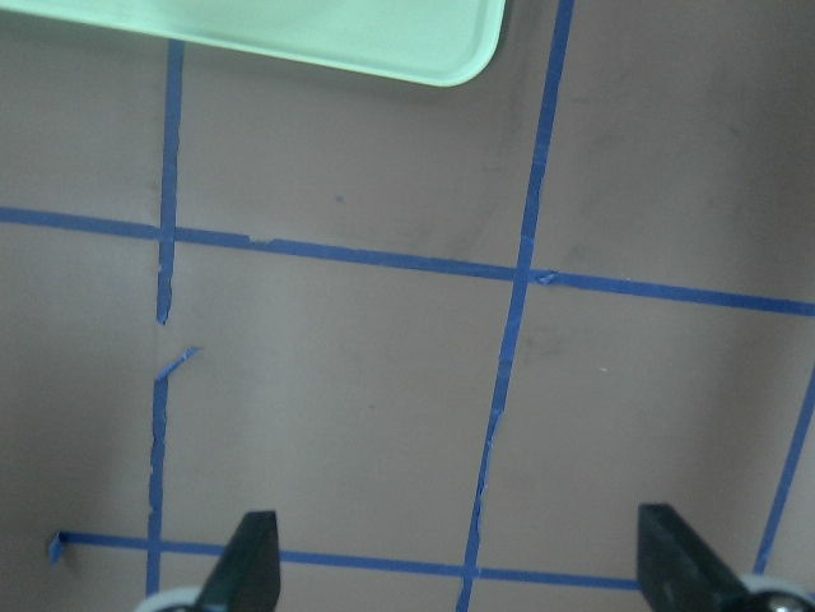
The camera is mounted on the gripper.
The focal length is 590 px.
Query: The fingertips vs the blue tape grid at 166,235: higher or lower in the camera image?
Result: lower
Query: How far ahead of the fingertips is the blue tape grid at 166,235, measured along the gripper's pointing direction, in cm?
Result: 24.1
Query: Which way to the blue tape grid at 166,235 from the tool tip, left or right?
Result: left
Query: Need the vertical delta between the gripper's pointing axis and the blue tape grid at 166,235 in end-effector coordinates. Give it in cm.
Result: 8.1 up
